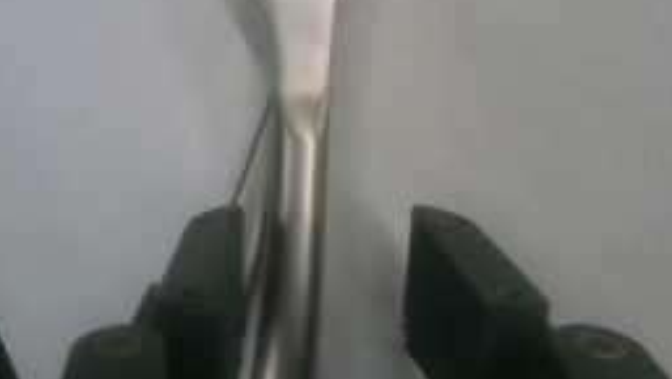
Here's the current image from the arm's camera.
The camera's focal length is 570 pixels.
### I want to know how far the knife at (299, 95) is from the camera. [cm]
Close to 9.5 cm.

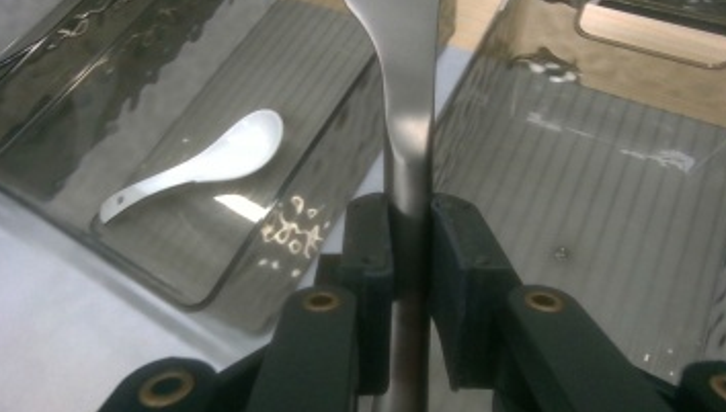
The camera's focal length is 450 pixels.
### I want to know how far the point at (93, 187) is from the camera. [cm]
Close to 29.3 cm.

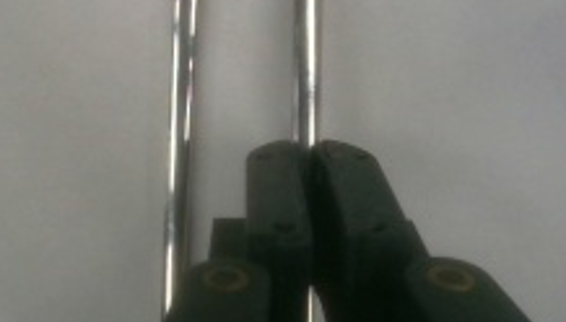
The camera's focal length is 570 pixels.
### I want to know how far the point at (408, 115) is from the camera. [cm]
Close to 12.3 cm.

